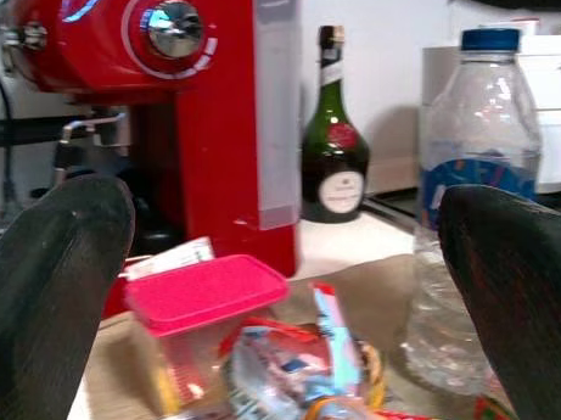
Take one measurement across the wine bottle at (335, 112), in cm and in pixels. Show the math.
True span: about 23.2 cm
Opposite edges: (335, 27), (335, 223)
Span in pixels = 223 - 27 = 196 px
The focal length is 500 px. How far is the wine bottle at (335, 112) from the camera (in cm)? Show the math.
Distance from the camera = focal length * true span / span in pixels = 500 * 23.2 / 196 = 59.2 cm
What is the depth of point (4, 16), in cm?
40.5
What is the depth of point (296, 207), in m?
0.455
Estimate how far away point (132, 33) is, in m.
0.369
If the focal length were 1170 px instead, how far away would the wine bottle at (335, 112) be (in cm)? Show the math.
Distance from the camera = focal length * true span / span in pixels = 1170 * 23.2 / 196 = 138.5 cm
